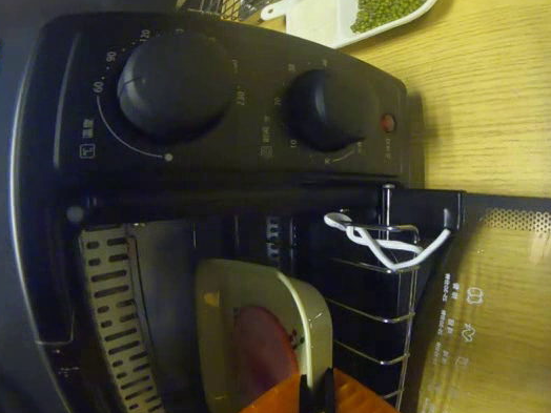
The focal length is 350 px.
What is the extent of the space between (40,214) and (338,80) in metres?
0.115

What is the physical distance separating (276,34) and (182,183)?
7.8 cm

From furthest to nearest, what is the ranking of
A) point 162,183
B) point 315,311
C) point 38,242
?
point 315,311
point 162,183
point 38,242

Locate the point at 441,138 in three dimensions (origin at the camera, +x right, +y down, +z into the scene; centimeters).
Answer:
(9.2, -4.6, 17.0)

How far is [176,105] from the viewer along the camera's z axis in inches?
3.48

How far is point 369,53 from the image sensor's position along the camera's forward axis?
20.6 cm

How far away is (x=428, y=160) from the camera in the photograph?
0.588 ft

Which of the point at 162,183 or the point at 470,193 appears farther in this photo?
the point at 470,193

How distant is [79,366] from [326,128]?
127mm

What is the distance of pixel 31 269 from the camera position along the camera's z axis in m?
0.076

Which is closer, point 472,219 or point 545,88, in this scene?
point 545,88

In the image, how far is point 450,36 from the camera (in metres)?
0.153

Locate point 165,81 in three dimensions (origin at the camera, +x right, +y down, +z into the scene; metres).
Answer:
(-0.031, -0.040, 0.086)

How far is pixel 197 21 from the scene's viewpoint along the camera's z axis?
102mm

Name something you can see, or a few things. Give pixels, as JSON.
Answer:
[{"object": "black electric oven", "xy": [224, 115]}, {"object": "wire rack", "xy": [372, 294]}, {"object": "cream plate", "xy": [256, 295]}]

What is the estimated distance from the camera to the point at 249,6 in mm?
290

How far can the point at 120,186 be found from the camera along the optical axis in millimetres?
93

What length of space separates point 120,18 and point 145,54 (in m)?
0.024
